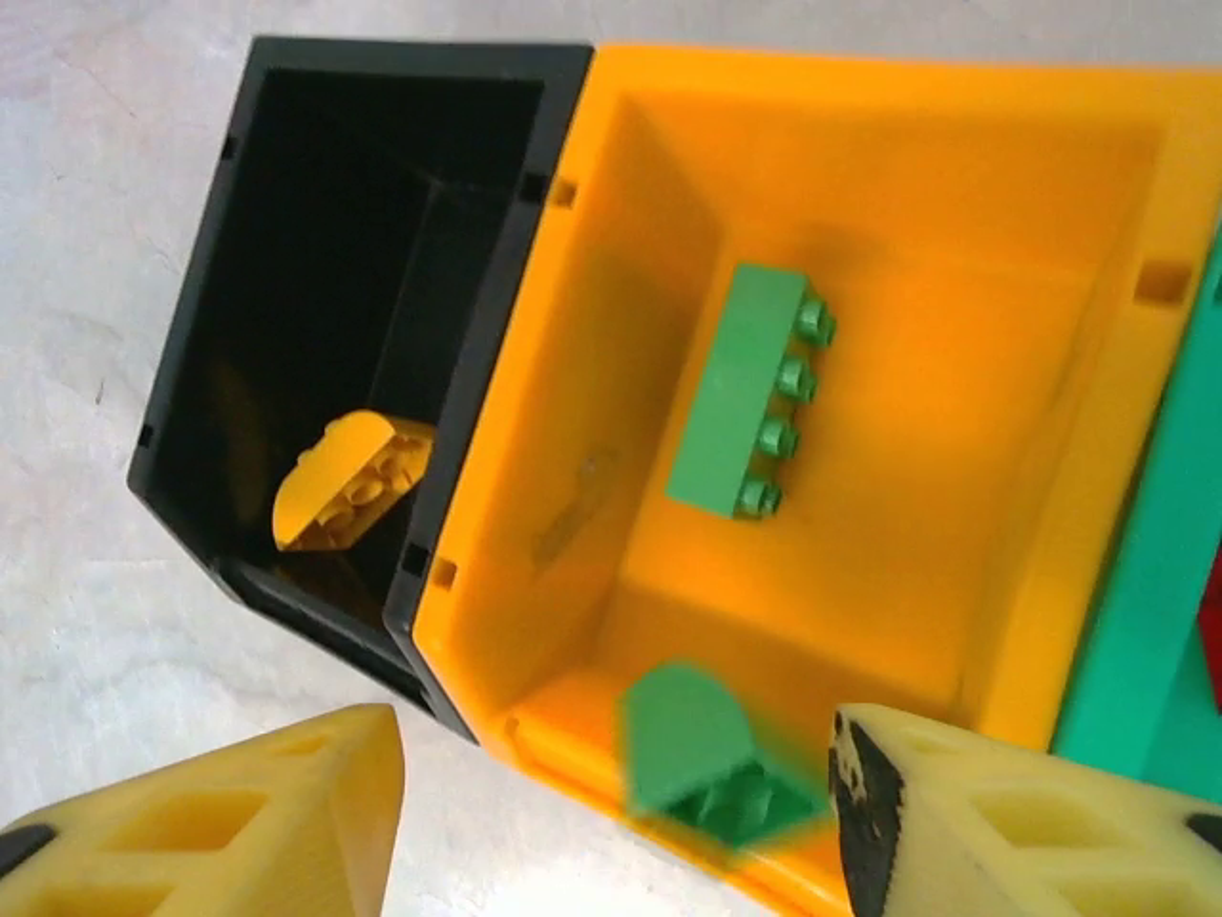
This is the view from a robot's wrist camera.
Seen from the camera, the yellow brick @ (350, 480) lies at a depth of 24.7 cm.
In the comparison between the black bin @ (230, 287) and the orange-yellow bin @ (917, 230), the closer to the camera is the orange-yellow bin.
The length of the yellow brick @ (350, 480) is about 6.3 cm.
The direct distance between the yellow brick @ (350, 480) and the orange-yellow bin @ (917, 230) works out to 18.3 cm.
